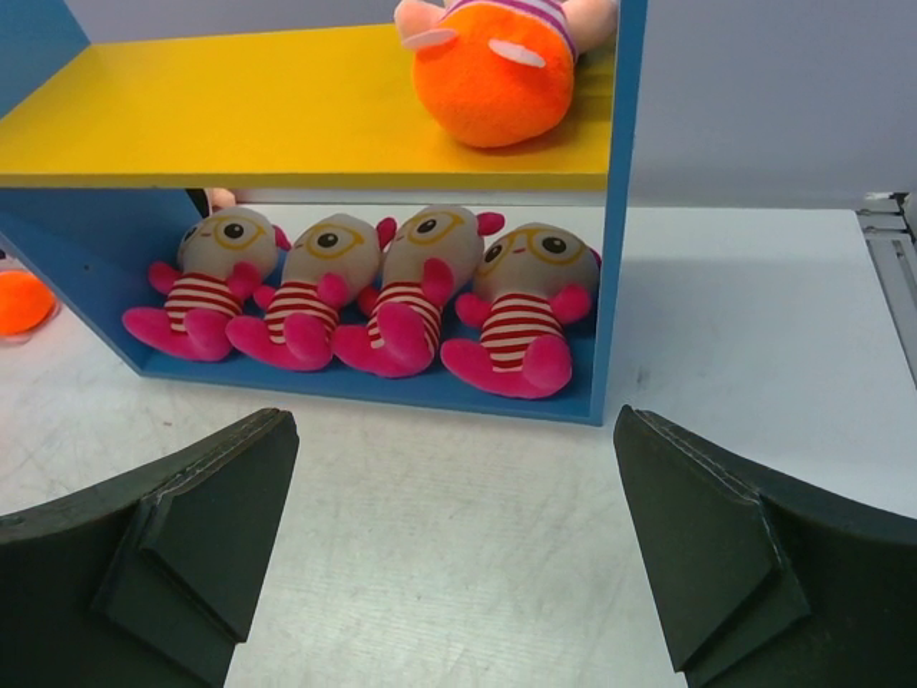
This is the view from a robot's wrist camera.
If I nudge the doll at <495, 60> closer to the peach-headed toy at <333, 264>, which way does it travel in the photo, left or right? Left.
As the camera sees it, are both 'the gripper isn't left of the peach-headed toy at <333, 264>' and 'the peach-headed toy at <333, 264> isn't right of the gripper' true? Yes.
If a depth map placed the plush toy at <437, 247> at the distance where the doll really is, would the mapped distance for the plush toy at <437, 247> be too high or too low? Too low.
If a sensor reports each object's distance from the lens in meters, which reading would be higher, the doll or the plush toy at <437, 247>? The plush toy.
